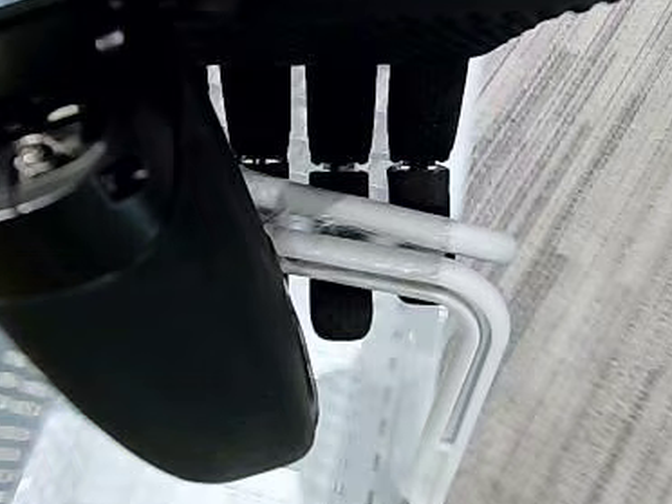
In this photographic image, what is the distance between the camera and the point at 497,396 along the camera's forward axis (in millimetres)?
598

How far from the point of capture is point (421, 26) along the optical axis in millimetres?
60

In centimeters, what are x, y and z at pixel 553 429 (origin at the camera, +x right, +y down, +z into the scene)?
(21.9, 17.9, 57.8)

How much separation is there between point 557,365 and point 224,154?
61.1 centimetres

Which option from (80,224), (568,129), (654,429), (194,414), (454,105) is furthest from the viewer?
(568,129)

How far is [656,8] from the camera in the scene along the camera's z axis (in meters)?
0.788

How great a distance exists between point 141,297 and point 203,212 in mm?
10

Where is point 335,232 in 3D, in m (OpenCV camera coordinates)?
(0.000, -0.004, 0.099)

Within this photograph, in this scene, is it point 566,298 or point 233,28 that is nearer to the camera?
point 233,28

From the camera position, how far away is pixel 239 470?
3.20 inches

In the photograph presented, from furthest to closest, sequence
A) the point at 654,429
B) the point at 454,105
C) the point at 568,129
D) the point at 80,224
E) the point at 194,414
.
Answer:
the point at 568,129, the point at 654,429, the point at 454,105, the point at 194,414, the point at 80,224

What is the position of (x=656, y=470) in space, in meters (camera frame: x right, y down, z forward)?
(0.304, 0.207, 0.551)

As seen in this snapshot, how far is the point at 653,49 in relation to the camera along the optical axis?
0.761 meters

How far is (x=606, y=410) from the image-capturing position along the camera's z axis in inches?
22.81

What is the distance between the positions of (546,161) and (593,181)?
6.0 cm

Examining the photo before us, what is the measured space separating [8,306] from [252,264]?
25 millimetres

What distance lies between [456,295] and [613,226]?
2.079ft

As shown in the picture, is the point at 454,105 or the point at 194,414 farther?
the point at 454,105

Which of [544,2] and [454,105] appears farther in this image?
[454,105]

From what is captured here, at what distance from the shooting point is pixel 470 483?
1.857ft

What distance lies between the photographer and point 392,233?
99 mm

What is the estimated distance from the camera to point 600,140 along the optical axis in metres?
0.715

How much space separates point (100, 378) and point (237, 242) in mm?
22
